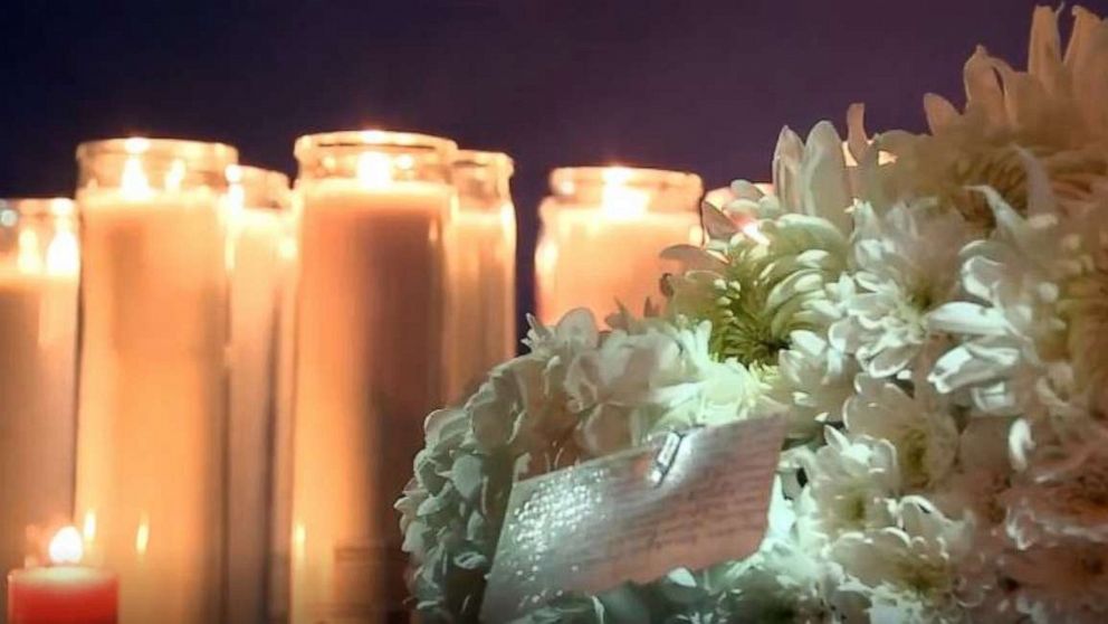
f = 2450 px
the white flower at (897, 282) vs the candle at (480, 271), which is further away
The candle is further away.
The surface at (598, 104): how much farther than the surface at (989, 437)?
Looks like 484 millimeters.
Q: distance between the candle glass rim at (160, 149) and the surface at (598, 104)?
approx 275 millimeters
